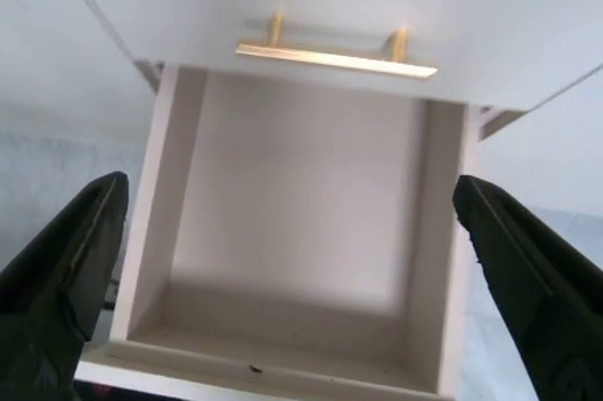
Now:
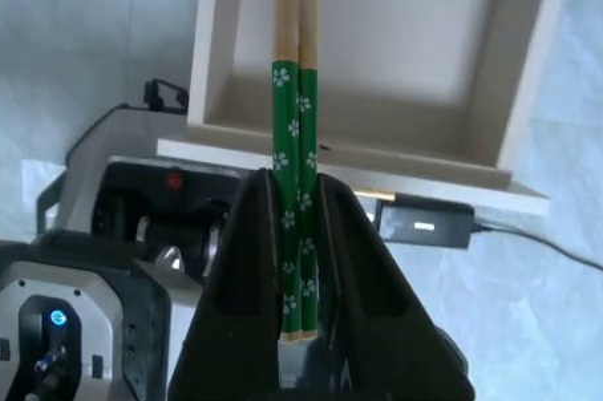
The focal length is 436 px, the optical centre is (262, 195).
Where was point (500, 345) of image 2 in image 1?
out of view
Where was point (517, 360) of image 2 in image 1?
out of view
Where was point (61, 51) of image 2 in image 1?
[9, 238]
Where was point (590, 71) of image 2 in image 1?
hidden
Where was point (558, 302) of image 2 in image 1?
out of view
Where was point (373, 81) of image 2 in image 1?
[311, 289]
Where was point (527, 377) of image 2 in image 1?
out of view
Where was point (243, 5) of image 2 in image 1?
[184, 214]
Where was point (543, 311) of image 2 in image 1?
out of view
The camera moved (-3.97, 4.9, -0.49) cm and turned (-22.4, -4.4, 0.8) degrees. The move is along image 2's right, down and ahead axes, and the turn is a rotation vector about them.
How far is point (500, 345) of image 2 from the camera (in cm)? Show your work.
In image 1: out of view, so can't triangulate
Depth ≈ 106.3 cm
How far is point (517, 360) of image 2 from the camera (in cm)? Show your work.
In image 1: out of view, so can't triangulate
Depth ≈ 106.9 cm
